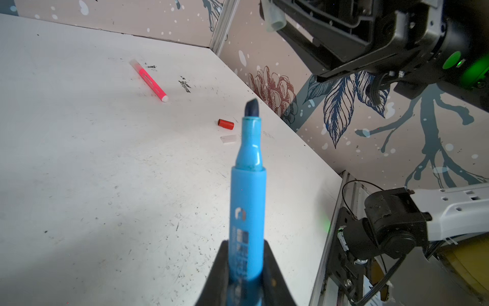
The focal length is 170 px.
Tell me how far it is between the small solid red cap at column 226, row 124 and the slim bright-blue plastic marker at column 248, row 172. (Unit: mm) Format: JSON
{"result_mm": 373}
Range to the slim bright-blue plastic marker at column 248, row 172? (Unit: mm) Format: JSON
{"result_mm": 62}
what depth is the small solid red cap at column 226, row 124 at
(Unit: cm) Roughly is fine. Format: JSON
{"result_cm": 43}
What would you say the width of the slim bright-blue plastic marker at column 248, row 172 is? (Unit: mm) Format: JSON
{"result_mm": 13}
